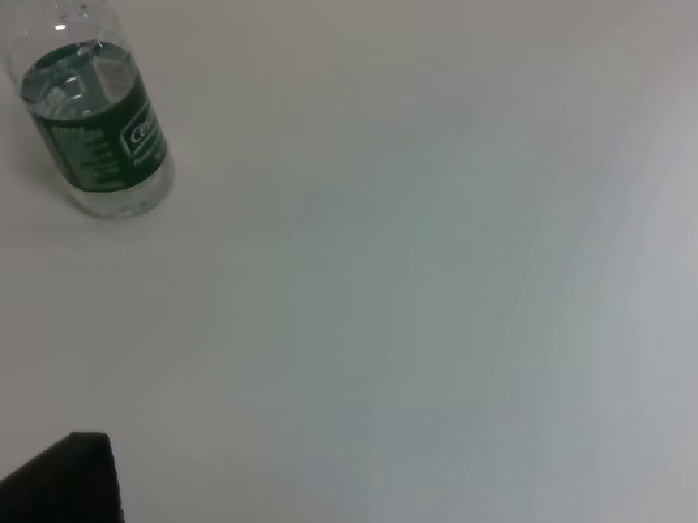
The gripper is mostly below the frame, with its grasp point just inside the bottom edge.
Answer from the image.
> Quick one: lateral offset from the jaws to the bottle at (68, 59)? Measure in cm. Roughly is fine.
16 cm left.
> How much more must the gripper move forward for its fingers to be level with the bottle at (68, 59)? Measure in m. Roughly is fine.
0.29 m.
